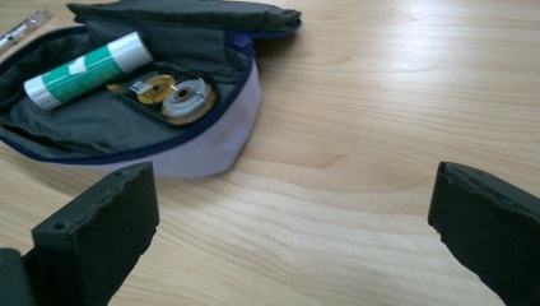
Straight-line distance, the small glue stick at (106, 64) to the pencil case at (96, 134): 2 inches.
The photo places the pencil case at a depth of 8 inches.
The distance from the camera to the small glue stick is 9 inches.
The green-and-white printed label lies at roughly 9 inches from the camera.
